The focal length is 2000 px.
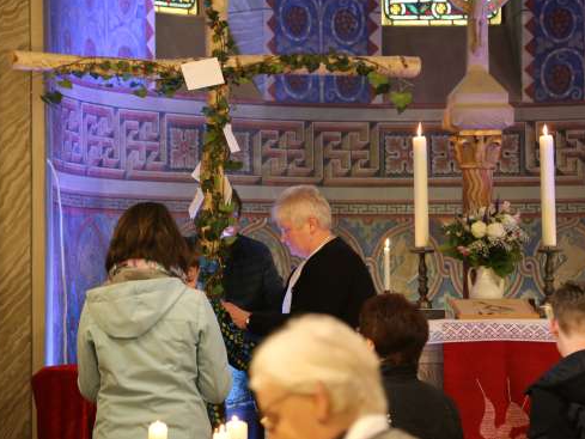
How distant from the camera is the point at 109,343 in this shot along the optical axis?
5873 mm

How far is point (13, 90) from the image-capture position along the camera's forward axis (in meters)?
8.41

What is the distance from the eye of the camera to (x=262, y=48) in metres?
14.0

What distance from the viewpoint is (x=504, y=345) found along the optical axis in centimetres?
837

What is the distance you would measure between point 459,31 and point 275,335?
466 inches

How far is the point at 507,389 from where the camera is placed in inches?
328

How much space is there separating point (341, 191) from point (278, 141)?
57cm

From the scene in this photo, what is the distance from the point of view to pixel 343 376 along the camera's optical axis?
2.83 meters

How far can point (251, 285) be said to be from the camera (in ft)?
27.1

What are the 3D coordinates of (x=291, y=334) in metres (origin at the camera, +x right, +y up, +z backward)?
(0.00, -0.17, -2.91)

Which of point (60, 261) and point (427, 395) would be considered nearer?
point (427, 395)

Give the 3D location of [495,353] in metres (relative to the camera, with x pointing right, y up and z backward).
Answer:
(0.85, -0.56, -8.37)

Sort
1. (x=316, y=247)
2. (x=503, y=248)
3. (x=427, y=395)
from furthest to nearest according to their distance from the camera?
(x=503, y=248) > (x=316, y=247) > (x=427, y=395)

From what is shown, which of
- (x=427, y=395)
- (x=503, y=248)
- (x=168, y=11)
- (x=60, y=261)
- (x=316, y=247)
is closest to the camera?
(x=427, y=395)

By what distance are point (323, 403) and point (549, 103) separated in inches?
448

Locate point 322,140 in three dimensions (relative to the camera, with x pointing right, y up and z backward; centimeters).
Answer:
(21, 55, -1392)

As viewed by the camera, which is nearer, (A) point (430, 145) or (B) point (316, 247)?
(B) point (316, 247)

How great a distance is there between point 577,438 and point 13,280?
3.36 meters

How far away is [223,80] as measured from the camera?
8.23 metres

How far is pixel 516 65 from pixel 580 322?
8786 mm

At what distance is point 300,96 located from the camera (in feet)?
45.8

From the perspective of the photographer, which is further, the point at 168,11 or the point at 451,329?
the point at 168,11

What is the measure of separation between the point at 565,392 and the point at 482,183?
534 cm
